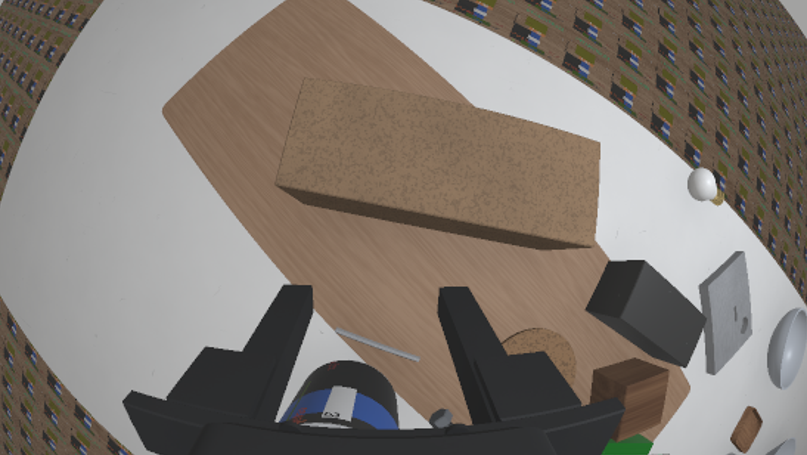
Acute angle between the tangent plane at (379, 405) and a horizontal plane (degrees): 90 degrees
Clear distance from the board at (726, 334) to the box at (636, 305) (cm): 5.2 cm
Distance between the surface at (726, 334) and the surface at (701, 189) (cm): 17.1 cm
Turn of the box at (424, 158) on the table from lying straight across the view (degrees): 11 degrees
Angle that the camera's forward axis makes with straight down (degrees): 6 degrees
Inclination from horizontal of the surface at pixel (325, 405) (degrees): 90 degrees
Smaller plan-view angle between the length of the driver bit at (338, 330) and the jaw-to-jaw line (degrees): 20 degrees
